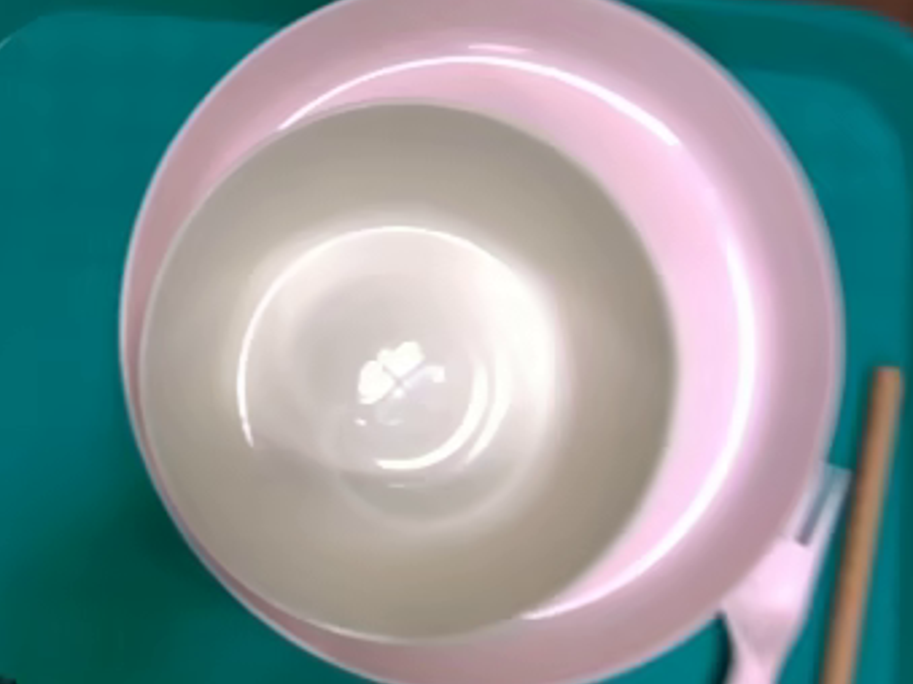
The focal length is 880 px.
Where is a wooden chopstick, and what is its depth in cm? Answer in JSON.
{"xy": [887, 378], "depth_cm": 24.7}
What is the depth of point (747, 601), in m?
0.240
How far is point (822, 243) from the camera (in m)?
0.231
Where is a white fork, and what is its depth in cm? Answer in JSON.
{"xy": [768, 601], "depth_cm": 24.1}
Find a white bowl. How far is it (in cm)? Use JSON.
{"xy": [410, 359], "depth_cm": 23.9}
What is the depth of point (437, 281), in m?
0.241
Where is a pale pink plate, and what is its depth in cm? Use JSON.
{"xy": [523, 49], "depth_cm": 23.9}
